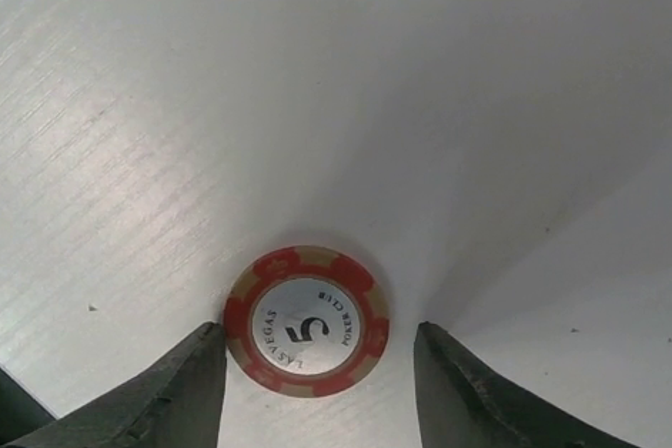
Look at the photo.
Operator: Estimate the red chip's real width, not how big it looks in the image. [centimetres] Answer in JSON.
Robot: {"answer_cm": 4.0}
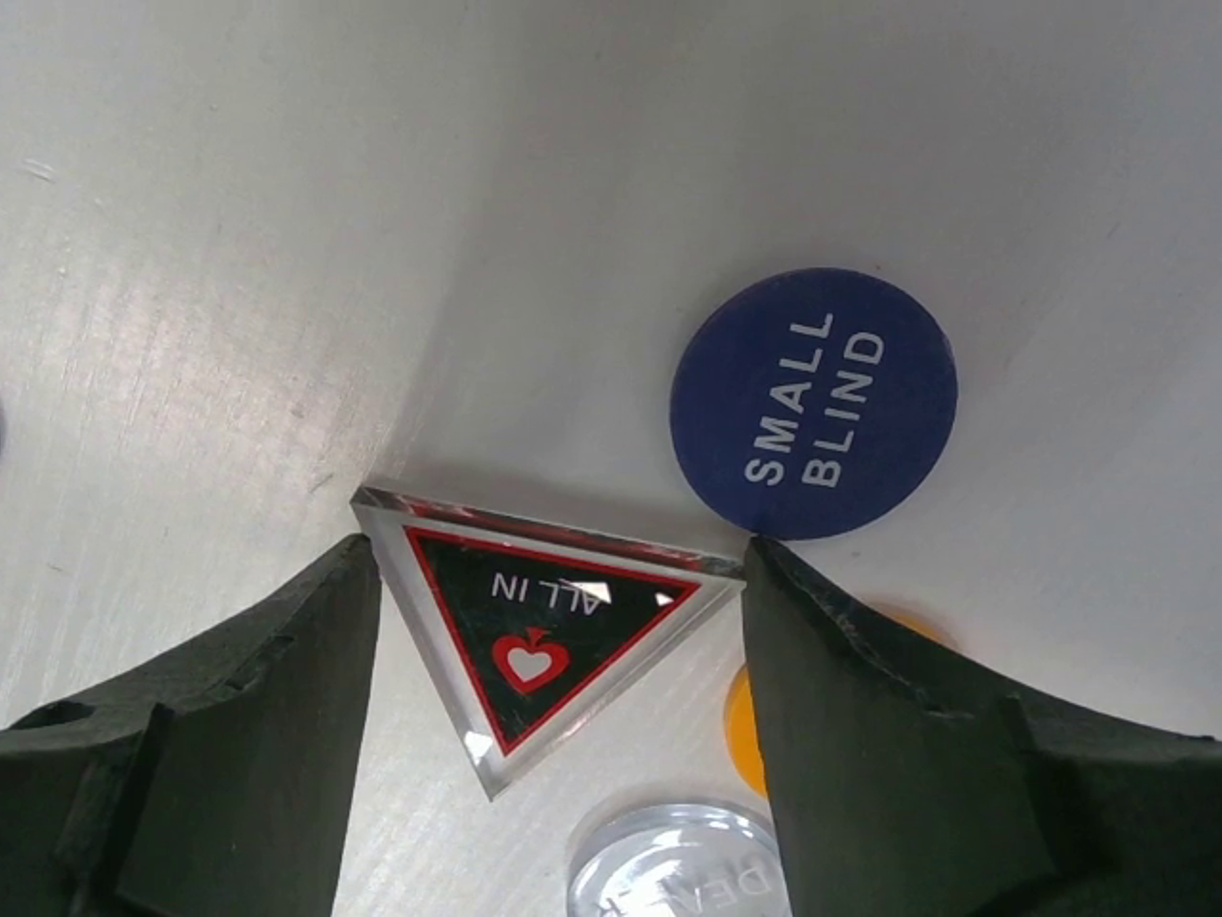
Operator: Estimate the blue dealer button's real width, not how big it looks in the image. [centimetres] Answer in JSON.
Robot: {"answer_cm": 4.8}
